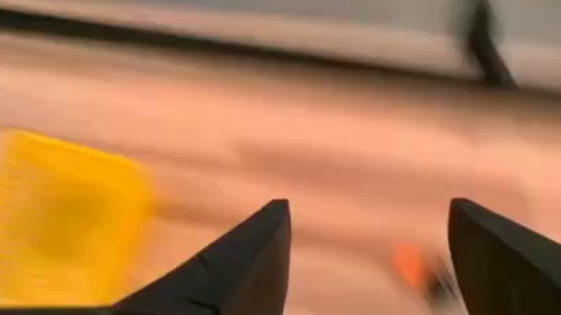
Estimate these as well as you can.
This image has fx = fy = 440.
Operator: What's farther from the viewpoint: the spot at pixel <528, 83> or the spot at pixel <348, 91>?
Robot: The spot at pixel <348, 91>.
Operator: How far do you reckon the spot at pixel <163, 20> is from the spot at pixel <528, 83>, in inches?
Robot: Approximately 12.2 inches.
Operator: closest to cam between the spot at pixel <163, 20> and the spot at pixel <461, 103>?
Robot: The spot at pixel <461, 103>.
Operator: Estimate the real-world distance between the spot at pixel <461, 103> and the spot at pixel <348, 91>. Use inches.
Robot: Approximately 3.5 inches.
